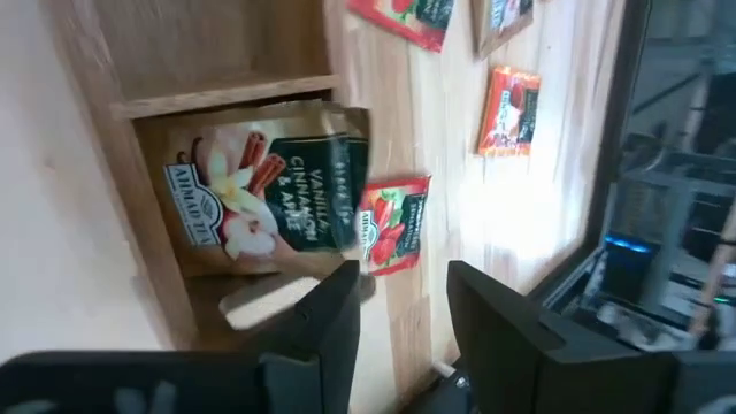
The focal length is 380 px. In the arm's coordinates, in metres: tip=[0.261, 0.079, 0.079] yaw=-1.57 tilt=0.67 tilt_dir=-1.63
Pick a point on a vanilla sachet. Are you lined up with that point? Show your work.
Vanilla sachet: pixel (266, 190)
Going straight down, the gripper lands at: (343, 233)
Error right in the image ~ -0.020 m
Error up in the image ~ 0.016 m
Image right, in the arm's axes = (cos(yaw), sin(yaw)) = (cos(-1.57), sin(-1.57)) = (0.001, -1.000)
Image up, in the arm's axes = (-sin(yaw), cos(yaw)) = (1.000, 0.001)
Move = error right * image right + error up * image up = -0.020 * (0.001, -1.000) + 0.016 * (1.000, 0.001) = (0.016, 0.020) m
Target = tip + move = (0.261, 0.079) + (0.016, 0.020) = (0.277, 0.099) m
Distance to move = sqrt(0.016**2 + 0.020**2) = 0.026 m
Lined up (within 0.02 m)? 0.026 >= 0.02, so no
